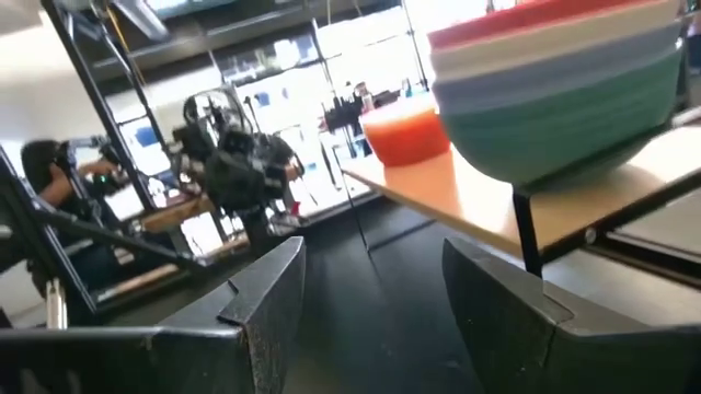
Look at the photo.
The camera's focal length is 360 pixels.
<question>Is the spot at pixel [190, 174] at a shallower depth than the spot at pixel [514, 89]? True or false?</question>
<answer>False</answer>
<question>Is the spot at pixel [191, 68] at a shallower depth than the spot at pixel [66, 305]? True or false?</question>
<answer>False</answer>
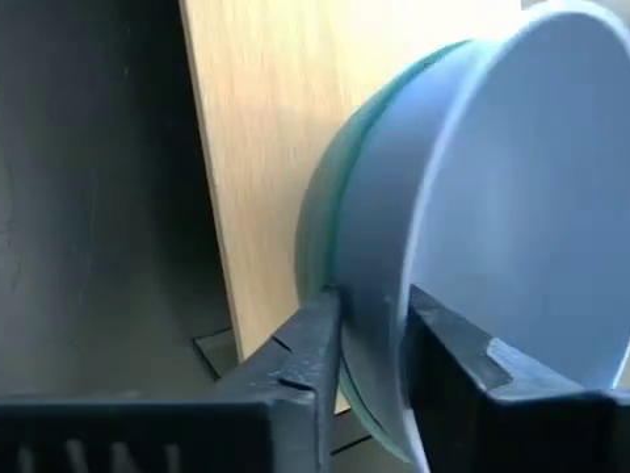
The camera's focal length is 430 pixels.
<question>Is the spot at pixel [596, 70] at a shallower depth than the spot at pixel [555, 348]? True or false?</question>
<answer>True</answer>
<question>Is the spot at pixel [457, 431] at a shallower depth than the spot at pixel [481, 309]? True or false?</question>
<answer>True</answer>
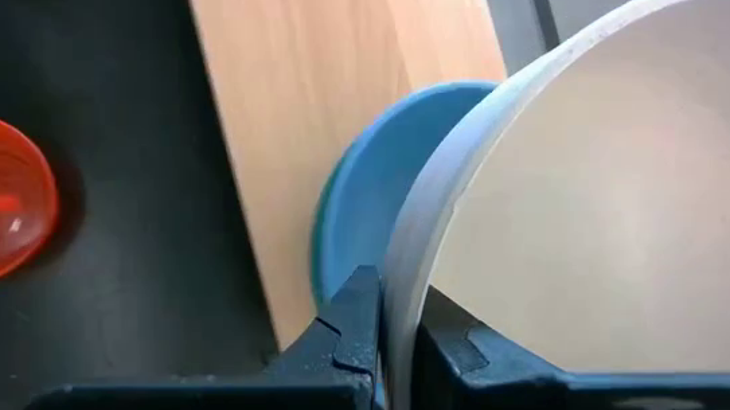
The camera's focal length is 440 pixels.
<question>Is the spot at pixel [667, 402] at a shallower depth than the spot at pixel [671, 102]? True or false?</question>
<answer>True</answer>
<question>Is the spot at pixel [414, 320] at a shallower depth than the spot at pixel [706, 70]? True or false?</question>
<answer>True</answer>
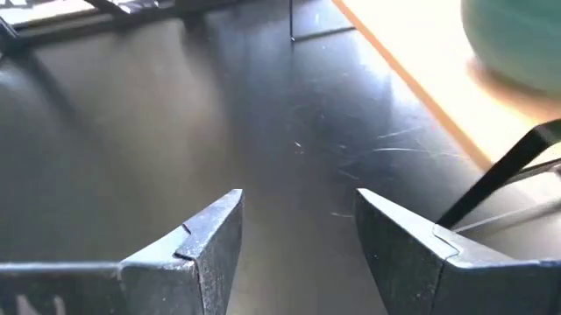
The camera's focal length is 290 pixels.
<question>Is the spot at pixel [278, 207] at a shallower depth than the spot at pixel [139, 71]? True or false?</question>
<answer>True</answer>
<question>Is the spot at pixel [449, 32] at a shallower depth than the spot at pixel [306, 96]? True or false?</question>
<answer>True</answer>
